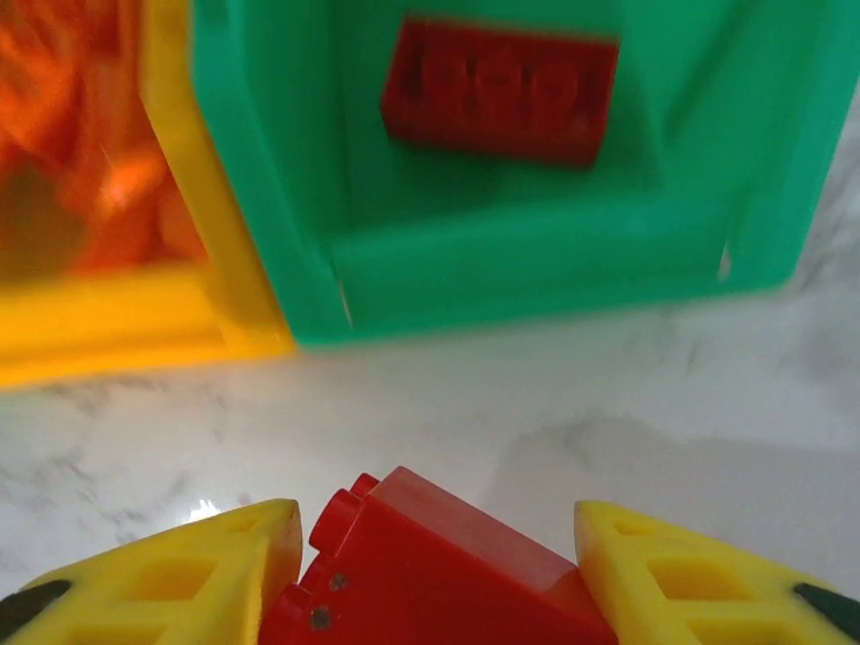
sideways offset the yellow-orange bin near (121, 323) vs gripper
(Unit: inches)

left 3.1 inches

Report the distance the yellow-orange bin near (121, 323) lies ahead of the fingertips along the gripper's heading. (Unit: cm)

~5.0 centimeters

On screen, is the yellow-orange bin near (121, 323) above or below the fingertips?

above

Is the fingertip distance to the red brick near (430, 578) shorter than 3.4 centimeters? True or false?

true

